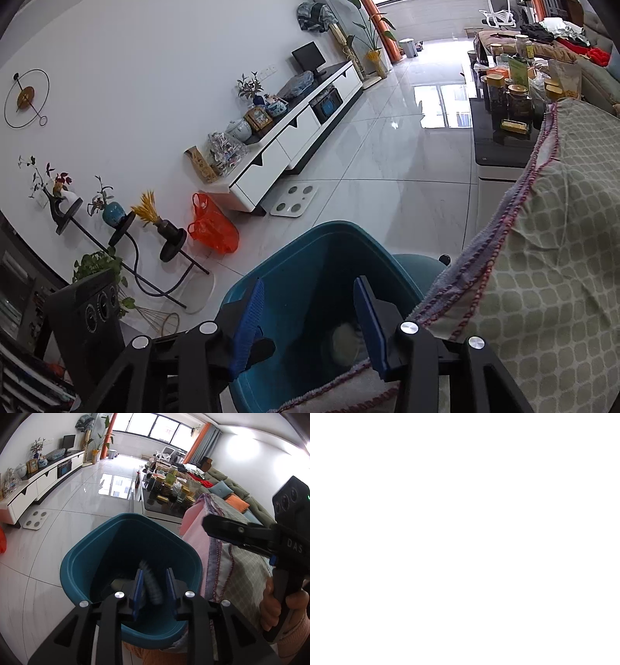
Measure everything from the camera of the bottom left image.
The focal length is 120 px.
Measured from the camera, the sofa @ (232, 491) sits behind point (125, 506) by 0.30 m.
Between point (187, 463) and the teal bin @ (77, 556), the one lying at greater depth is point (187, 463).
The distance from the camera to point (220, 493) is 1.83 m.
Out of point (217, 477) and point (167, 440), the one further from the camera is point (167, 440).
